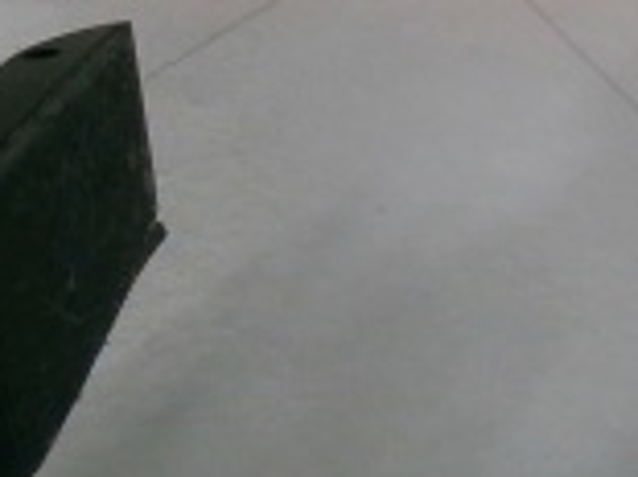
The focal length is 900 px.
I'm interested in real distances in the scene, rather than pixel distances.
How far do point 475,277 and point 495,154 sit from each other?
20mm

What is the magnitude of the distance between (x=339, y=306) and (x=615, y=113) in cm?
5.3

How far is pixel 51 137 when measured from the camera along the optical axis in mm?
83

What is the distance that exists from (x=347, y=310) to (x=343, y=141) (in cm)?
2.7

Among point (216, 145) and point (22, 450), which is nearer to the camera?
point (22, 450)

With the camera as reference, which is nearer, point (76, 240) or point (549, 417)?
point (76, 240)

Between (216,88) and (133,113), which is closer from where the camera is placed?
(133,113)

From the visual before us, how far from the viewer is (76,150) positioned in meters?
0.088

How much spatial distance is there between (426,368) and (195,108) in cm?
5.4

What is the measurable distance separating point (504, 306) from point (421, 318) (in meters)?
0.012

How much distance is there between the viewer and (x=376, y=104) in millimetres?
140

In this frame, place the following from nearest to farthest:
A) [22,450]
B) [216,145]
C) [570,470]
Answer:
[22,450], [570,470], [216,145]

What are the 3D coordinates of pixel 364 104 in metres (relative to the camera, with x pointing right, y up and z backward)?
(0.007, 0.021, -0.140)

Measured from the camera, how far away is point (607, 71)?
0.456 ft

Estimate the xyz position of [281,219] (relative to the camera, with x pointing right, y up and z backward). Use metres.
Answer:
(-0.005, 0.003, -0.134)

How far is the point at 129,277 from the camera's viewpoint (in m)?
0.102

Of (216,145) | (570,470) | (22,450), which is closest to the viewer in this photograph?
(22,450)

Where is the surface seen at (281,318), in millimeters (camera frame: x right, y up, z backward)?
(-5, -11, -128)

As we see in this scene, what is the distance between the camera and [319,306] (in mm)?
128

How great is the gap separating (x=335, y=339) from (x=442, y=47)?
2.01 inches

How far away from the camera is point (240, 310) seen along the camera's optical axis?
0.129m

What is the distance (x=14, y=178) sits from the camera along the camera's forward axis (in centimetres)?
7.8

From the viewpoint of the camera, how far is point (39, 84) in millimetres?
88
